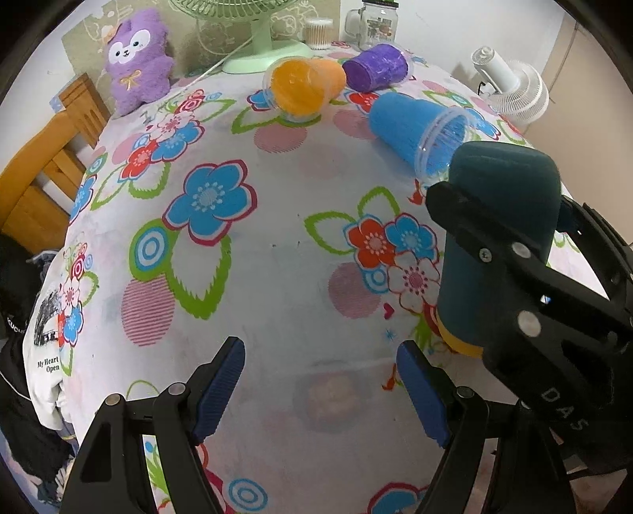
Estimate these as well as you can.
Operator: How much distance lies between pixel 273,437 and pixel 306,364, point to point, in m?
Robot: 0.05m.
Operator: Looking at this photo, is pixel 215,206 or pixel 265,405 farther from where the picture was taken?
A. pixel 215,206
B. pixel 265,405
Robot: A
Operator: How far off is pixel 337,401 from whoever took this picture?
A. 0.13m
B. 0.06m
C. 0.03m
D. 0.01m
Robot: A
